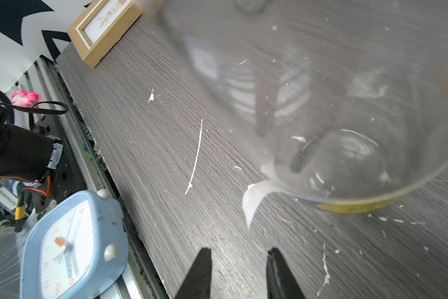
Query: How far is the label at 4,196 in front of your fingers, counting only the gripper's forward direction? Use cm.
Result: About 16.1 centimeters
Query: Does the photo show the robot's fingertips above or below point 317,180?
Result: Below
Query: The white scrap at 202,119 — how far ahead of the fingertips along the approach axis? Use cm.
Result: About 16.5 centimeters
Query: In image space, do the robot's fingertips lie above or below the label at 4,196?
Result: Below
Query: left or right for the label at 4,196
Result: Left
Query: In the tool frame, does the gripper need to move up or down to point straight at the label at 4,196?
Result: Down
